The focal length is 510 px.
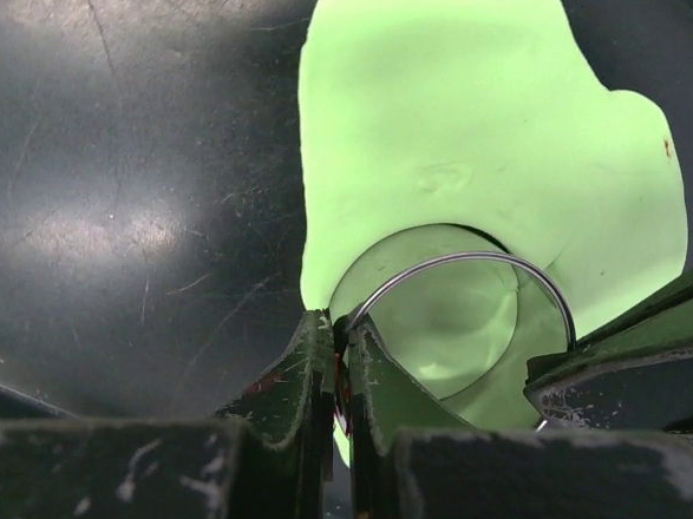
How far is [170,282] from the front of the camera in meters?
0.15

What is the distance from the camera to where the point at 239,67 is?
5.31 inches

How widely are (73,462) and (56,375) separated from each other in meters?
0.15

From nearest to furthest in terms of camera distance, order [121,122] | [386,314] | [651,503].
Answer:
[651,503] < [121,122] < [386,314]

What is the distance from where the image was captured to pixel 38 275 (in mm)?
148

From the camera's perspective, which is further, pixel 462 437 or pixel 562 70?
pixel 562 70

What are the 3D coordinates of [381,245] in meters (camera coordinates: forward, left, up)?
(0.154, -0.011, 0.004)

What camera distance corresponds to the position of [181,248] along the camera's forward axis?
0.494ft

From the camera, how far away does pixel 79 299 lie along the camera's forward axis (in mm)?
152

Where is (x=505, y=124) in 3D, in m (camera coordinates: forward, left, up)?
(0.146, -0.046, 0.039)

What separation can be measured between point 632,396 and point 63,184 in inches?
6.05

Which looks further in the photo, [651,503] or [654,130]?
[654,130]

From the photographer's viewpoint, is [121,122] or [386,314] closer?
[121,122]

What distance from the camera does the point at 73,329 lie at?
155 millimetres

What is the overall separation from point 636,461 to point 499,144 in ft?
0.42

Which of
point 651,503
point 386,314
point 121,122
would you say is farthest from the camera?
point 386,314

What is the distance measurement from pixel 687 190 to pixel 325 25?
129 mm

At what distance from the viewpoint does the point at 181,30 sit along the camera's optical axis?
0.426ft

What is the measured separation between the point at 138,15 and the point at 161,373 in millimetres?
105

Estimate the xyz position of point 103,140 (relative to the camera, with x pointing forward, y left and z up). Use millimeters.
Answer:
(137, 65, 32)

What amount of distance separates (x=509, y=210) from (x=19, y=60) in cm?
14.0

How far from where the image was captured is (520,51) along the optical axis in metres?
0.14

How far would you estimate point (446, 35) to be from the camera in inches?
5.37
